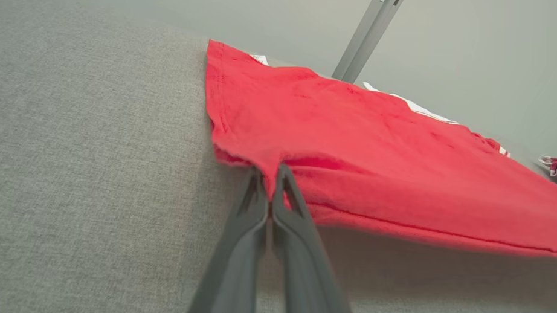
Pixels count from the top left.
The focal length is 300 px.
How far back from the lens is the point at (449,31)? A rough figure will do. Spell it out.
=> seventy-five centimetres
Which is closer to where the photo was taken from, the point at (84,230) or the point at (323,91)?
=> the point at (84,230)
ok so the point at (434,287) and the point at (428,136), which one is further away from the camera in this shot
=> the point at (428,136)
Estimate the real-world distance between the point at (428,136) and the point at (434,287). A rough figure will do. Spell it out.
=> eighteen centimetres
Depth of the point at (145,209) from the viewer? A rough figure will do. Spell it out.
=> seventeen centimetres
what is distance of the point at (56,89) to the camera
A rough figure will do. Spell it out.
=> twenty-one centimetres
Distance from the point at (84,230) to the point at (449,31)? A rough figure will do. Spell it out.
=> eighty-eight centimetres
